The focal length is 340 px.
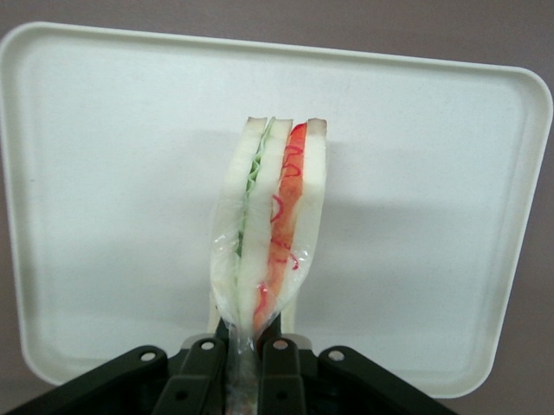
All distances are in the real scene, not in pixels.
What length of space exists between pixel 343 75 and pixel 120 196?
18.3cm

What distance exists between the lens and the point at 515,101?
0.803 feet

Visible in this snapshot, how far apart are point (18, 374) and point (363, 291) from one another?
293 mm

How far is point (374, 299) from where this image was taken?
272mm

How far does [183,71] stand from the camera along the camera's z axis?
0.231 meters

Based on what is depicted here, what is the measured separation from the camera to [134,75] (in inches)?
9.06

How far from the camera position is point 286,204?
0.137 metres

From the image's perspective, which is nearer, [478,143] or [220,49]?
[220,49]

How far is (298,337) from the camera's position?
13.0 cm

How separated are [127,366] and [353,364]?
0.232ft

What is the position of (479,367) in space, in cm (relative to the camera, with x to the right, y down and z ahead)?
(17.3, 13.5, 28.8)

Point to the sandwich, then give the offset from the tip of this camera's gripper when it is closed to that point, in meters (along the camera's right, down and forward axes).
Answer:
(272,225), offset (0.009, -0.047, -0.030)

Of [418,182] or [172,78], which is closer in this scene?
[172,78]

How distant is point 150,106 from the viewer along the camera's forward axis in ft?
0.771

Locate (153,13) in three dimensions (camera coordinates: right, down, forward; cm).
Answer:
(-8.5, -13.4, 22.4)

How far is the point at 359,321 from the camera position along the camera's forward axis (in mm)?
276

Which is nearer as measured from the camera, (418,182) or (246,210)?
(246,210)

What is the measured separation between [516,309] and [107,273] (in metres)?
0.335
